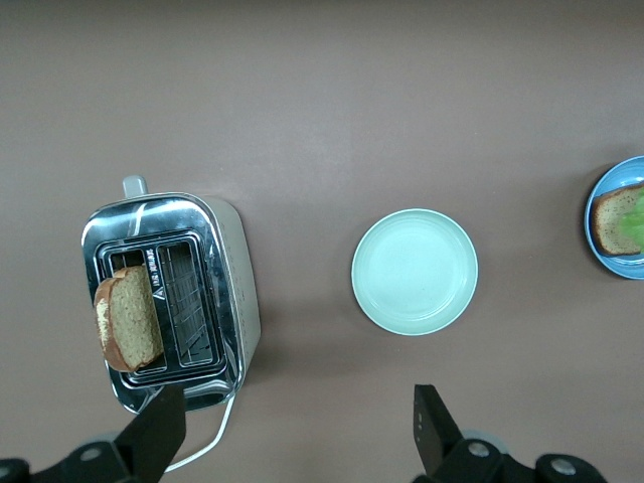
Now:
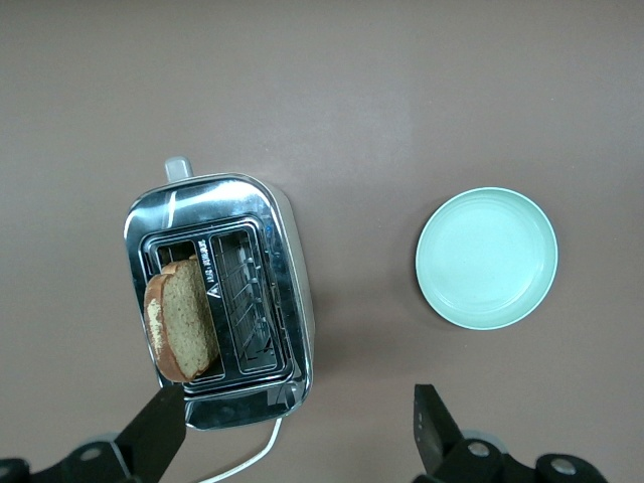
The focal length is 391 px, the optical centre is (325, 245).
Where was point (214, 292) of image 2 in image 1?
[159, 294]
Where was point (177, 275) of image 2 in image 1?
[126, 279]
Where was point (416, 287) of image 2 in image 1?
[352, 296]
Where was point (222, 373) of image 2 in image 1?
[164, 366]
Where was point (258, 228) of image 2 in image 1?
[199, 241]
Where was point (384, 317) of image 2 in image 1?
[325, 322]
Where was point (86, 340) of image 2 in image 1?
[49, 338]
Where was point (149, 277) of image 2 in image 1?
[102, 280]
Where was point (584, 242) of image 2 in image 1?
[503, 259]
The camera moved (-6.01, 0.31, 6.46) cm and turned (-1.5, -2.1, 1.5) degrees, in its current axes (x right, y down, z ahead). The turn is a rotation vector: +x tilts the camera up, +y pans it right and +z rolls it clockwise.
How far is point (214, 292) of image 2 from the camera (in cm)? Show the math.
Match in image 1: (159, 294)
Lens distortion: small
Without the rotation = (159, 294) rotated by (1.5, 2.1, -1.5) degrees = (177, 287)
Parallax in x = 177 - 214 = -37 px
Pixels from centre = 177 - 325 = -148 px
Depth = (focal length * move right - pixels from centre * move ahead) / parallax = (391 * (-6.01) - (-148) * 6.46) / (-37) = (-2349.91 - (-956.08)) / (-37) = -1393.83 / (-37) = 37.7 cm
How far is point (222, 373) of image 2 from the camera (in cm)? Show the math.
Match in image 1: (164, 366)
Lens distortion: small
Without the rotation = (164, 366) rotated by (1.5, 2.1, -1.5) degrees = (185, 357)
Parallax in x = 185 - 222 = -37 px
Pixels from centre = 185 - 325 = -140 px
Depth = (focal length * move right - pixels from centre * move ahead) / parallax = (391 * (-6.01) - (-140) * 6.46) / (-37) = (-2349.91 - (-904.4)) / (-37) = -1445.51 / (-37) = 39.1 cm
